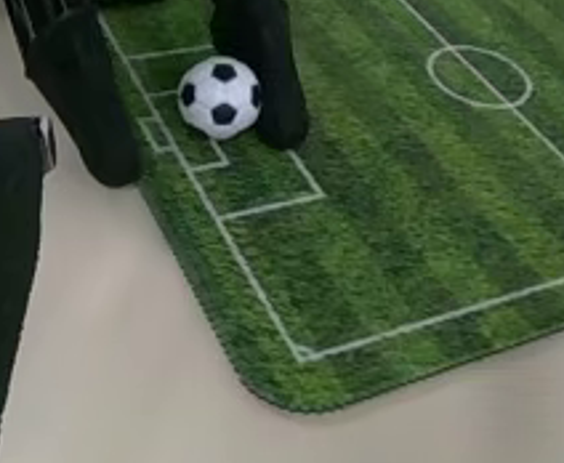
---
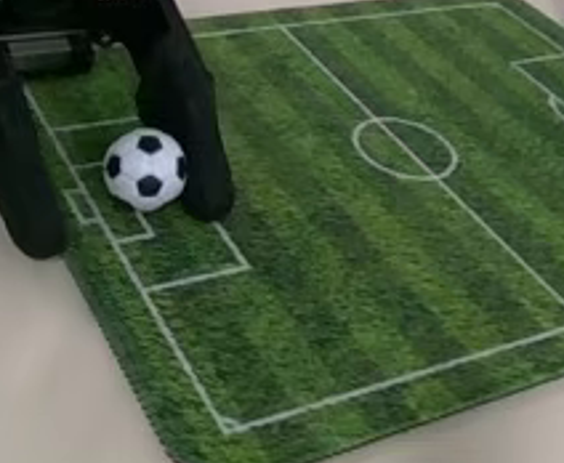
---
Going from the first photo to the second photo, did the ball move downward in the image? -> yes
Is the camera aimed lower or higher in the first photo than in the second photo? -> lower
